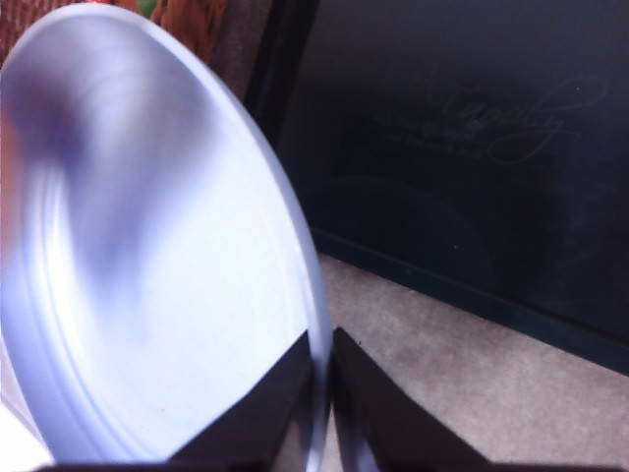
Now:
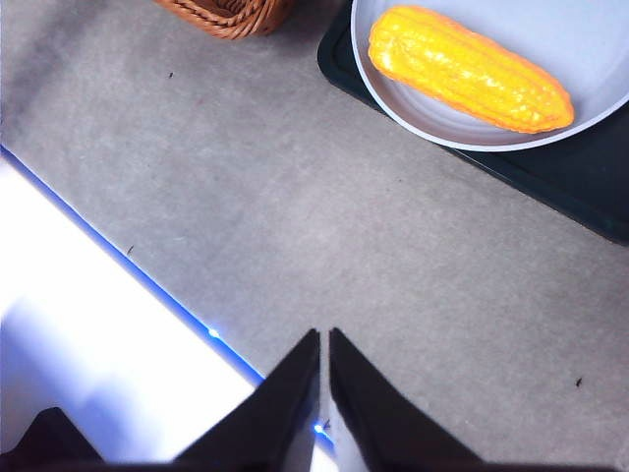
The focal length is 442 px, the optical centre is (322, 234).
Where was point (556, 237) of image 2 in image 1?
[611, 407]
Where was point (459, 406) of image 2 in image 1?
out of view
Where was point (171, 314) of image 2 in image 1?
out of view
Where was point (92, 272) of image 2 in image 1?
out of view
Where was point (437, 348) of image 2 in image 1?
out of view
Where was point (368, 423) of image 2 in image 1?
on the gripper
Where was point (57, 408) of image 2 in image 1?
out of view
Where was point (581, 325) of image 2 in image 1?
out of view
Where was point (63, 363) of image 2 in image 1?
out of view
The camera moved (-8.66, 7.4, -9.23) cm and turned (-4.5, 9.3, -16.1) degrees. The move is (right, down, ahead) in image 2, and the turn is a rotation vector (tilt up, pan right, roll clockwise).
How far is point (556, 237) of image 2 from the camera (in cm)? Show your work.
Same point in image 1: (611, 407)
Lens distortion: small
Corrected for the turn = (611, 407) rotated by (4.5, -9.3, 16.1) degrees = (465, 413)
Parallax in y = 413 - 237 = 176 px
Pixels from centre = 413 - 234 = 179 px
Depth = (focal length · move down - pixels from centre · move ahead) / parallax = (442 · 7.4 - 179 · (-9.23)) / 176 = (3270.8 - (-1652.17)) / 176 = 4922.97 / 176 = 28.0 cm
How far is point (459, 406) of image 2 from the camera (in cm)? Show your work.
Same point in image 1: out of view, so can't triangulate
Depth ≈ 28.3 cm
